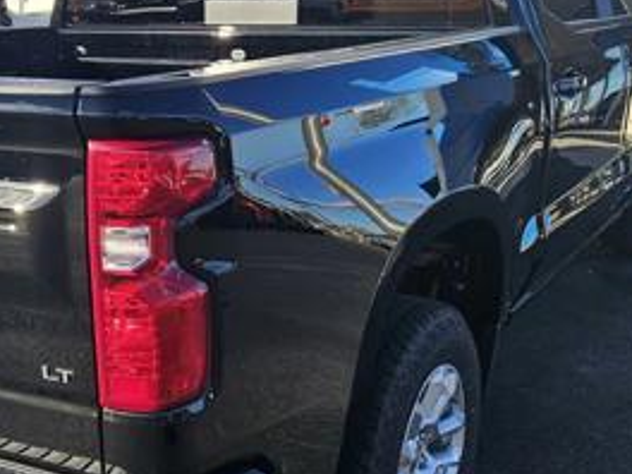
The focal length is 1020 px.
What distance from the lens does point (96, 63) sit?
13.6 feet

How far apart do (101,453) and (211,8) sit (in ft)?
8.15

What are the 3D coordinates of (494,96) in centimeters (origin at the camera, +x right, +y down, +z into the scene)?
(51, -41, 307)

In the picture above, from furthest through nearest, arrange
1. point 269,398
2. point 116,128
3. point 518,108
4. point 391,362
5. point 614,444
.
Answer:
point 614,444
point 518,108
point 391,362
point 269,398
point 116,128

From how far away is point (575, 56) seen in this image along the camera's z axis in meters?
3.88

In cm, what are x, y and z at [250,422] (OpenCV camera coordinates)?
(-13, 37, 202)

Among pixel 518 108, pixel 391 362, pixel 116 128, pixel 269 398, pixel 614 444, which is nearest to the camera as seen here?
pixel 116 128

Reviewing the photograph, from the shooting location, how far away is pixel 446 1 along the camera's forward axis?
3.58 meters

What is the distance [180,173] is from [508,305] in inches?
70.3

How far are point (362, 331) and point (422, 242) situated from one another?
15.5 inches

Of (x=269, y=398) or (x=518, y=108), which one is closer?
(x=269, y=398)

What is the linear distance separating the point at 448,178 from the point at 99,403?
1.23 meters

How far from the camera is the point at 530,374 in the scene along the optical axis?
4.55 m

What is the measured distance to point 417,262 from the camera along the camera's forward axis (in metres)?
2.79

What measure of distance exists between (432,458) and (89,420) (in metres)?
1.25

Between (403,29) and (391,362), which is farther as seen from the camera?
(403,29)

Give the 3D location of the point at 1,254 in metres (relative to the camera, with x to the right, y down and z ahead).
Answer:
(-0.58, 0.03, 1.84)

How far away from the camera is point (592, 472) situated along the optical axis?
3.63 m

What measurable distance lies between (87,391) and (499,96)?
172 centimetres

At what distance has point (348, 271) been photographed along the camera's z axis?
7.40ft

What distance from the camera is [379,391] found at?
96.8 inches

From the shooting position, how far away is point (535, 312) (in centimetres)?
548

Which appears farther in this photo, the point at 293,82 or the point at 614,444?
the point at 614,444
